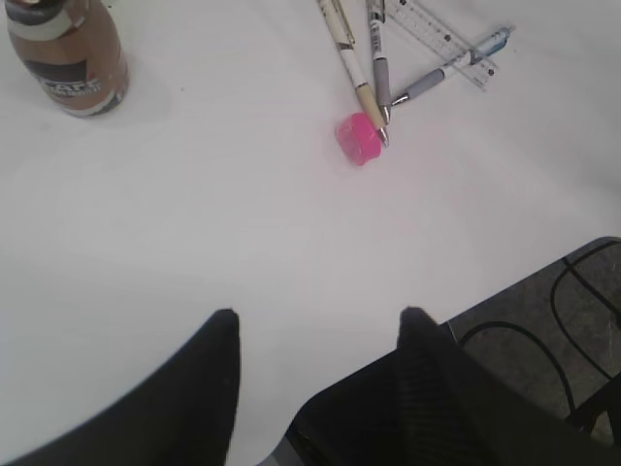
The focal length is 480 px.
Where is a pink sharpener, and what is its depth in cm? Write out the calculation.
Location: (359, 140)
Edges: (348, 118), (369, 159)
Apparent size = √((369 - 348)² + (159 - 118)²) = 46 px
Actual size ≈ 3.6 cm
Distance from the camera = focal length · actual size / apparent size = 480 · 3.6 / 46 = 37.6 cm
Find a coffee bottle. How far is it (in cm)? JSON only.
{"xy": [65, 39], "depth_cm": 25.0}
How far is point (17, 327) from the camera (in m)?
0.324
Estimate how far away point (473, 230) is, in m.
0.418
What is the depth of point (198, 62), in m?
0.372
